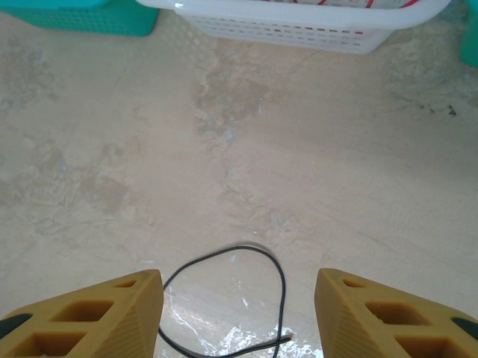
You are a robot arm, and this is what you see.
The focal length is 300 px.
- Is it more than 60 centimeters in a straight line from the gripper's fingertips to the teal basket at 105,16?
- no
- For a robot that picked up the white basket at 344,26, which way would it carry it to reach the teal basket at 105,16, left or right in the frame?
- left
- Tell me whether the teal basket at 105,16 has to head closer to the camera or farther from the camera to reach the white basket at 344,26.
- closer
- Should the gripper be moved down or up in the picture so that it moves away from the white basket at 344,26?
- down
